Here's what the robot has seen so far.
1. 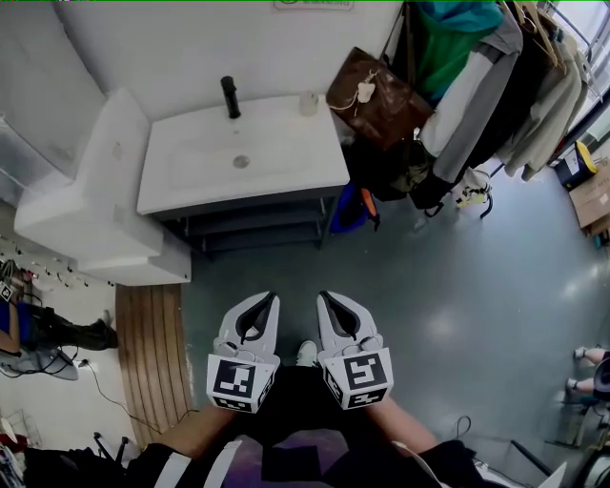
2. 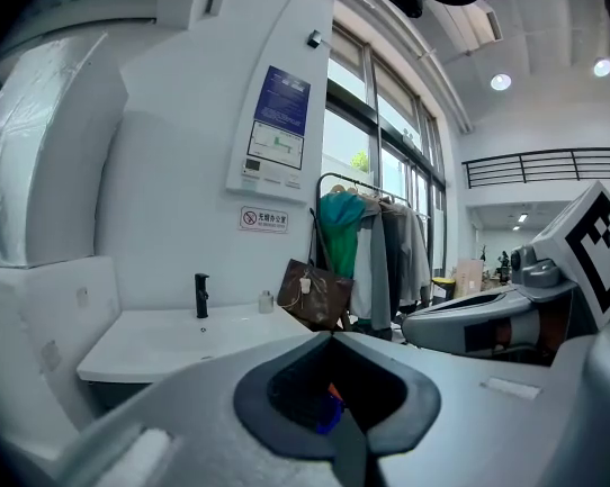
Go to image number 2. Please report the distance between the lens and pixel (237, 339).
The distance from the camera to pixel (237, 339) is 0.485 metres.
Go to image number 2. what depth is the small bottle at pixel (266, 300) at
The depth of the small bottle at pixel (266, 300) is 0.721 metres.
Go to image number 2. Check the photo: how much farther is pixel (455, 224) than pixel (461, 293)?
Along the viewing axis, pixel (455, 224) lies beyond pixel (461, 293) by 0.510 metres.
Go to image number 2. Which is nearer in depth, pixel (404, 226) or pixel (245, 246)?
For pixel (404, 226) versus pixel (245, 246), closer to the camera is pixel (245, 246).
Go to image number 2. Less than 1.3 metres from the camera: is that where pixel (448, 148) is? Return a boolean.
false
